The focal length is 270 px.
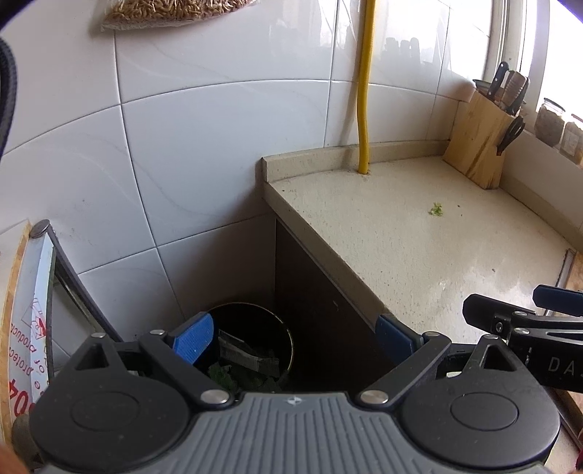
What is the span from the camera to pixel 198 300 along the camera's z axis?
551mm

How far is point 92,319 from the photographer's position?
398mm

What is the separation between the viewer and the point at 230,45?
28.2 centimetres

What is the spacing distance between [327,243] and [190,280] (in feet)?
1.001

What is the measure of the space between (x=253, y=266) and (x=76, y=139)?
0.420m

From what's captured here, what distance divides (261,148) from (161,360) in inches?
15.48

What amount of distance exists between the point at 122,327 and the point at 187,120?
434mm

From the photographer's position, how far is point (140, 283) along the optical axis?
443mm

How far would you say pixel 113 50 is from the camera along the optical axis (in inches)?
8.11

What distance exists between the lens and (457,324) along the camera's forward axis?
252 mm

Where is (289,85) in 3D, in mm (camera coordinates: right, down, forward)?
(-8, -251, 365)

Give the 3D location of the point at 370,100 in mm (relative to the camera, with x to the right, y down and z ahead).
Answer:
(145, -284, 451)

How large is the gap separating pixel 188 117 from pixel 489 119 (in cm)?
60.6

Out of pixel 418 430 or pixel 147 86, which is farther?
pixel 147 86

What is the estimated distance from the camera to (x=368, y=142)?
515 mm

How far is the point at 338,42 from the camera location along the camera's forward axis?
1.130ft

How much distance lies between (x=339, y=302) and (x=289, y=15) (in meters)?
0.425

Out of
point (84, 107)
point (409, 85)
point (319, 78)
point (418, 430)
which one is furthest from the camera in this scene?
point (409, 85)

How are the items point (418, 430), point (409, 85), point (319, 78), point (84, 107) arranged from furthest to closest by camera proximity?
point (409, 85), point (319, 78), point (84, 107), point (418, 430)

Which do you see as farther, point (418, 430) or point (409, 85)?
point (409, 85)

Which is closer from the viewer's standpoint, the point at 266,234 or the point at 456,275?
the point at 456,275

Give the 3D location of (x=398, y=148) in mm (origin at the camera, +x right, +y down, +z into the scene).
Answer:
(234, -225, 554)

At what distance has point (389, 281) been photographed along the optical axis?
0.971 ft
